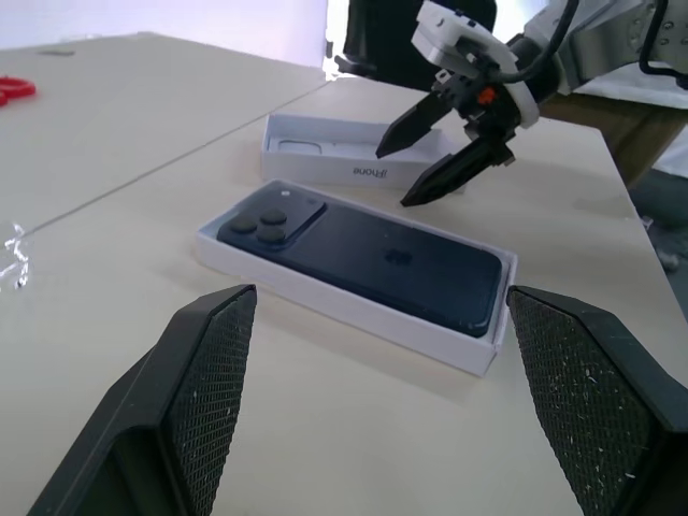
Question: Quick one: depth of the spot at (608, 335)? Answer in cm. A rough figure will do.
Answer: 7 centimeters

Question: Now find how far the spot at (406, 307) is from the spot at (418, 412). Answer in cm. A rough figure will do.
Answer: 5 centimeters

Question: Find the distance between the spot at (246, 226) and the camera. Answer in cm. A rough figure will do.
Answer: 24 centimeters

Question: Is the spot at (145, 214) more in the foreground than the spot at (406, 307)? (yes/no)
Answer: No

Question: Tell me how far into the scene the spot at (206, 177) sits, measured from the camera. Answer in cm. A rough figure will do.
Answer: 35 centimeters

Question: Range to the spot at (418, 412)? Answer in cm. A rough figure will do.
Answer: 19 centimeters

